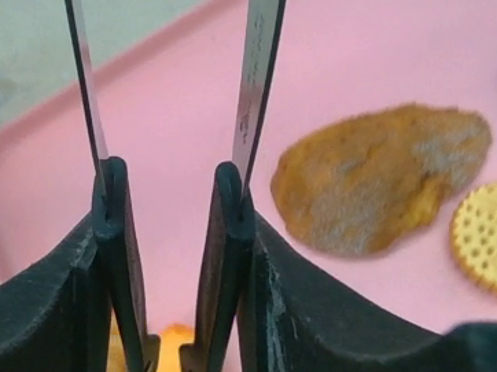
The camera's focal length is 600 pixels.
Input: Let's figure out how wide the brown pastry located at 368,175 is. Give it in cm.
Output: approx. 5.5 centimeters
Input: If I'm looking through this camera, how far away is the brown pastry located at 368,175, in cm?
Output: approx. 25.2 centimeters
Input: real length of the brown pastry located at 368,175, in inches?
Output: approx. 3.9 inches
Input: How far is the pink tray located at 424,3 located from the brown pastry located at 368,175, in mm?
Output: approx. 111 millimeters
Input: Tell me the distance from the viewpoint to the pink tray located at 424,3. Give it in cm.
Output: approx. 30.4 centimeters
